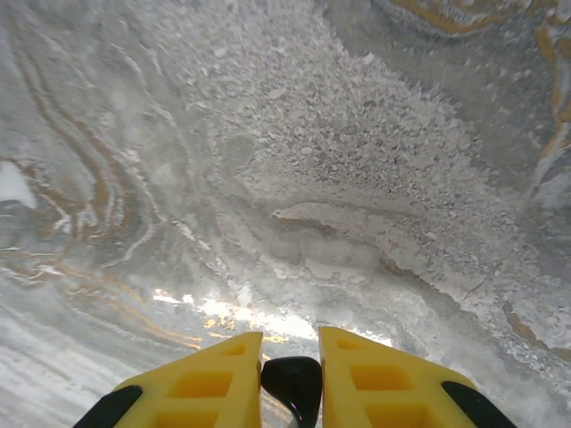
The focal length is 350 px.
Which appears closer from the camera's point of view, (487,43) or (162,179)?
(487,43)

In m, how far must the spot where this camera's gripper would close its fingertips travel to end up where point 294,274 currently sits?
0.033

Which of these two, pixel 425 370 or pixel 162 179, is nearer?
pixel 425 370

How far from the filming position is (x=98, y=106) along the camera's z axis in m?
0.125

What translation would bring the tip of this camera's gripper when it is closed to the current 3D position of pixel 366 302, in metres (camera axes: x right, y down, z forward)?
(0.026, -0.005, 0.027)

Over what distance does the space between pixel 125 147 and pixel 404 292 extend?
11.1 cm

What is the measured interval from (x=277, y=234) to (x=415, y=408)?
73 millimetres

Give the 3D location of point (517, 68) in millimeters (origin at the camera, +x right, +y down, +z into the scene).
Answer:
(65, -41, 97)

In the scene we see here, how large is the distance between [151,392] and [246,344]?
0.024 metres

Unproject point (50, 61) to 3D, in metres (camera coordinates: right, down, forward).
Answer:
(-0.085, -0.055, 0.125)

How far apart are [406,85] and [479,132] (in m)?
0.026

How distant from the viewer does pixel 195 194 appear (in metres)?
0.124

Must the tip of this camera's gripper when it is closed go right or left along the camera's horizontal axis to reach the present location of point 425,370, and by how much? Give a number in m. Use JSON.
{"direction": "right", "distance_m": 0.026}

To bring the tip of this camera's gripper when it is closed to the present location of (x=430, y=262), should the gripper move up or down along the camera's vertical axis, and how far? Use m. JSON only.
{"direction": "up", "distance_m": 0.020}

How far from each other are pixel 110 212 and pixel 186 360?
8.1 centimetres

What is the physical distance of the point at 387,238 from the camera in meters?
0.114

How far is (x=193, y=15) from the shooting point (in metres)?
0.112

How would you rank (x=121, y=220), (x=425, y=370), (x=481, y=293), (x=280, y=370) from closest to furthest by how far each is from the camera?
(x=425, y=370)
(x=280, y=370)
(x=481, y=293)
(x=121, y=220)

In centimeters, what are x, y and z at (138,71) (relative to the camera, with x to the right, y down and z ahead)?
(-5.1, -4.9, 11.9)

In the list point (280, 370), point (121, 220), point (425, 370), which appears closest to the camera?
point (425, 370)

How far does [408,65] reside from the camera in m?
0.103

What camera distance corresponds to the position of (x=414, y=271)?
11.5cm

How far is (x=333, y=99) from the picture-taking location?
0.357ft

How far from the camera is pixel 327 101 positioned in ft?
0.358

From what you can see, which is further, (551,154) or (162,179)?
(162,179)

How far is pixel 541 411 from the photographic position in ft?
0.382

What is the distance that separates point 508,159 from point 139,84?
0.122m
